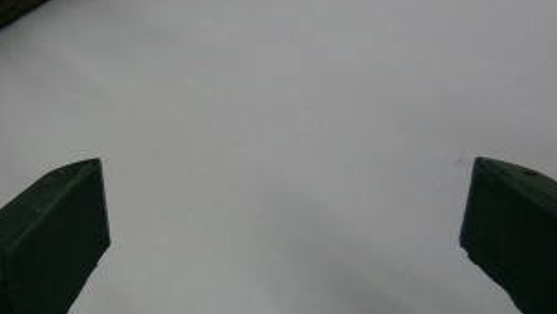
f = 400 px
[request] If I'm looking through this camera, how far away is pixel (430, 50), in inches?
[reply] Approximately 9.1 inches.
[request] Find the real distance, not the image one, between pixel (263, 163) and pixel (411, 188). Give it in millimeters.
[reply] Roughly 69 millimeters in a straight line.
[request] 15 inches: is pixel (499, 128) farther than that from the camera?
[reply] no
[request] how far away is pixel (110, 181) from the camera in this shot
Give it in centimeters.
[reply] About 20.6 centimeters.
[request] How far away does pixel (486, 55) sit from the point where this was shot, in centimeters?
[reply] It's roughly 22.0 centimeters from the lens.
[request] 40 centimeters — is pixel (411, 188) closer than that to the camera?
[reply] yes
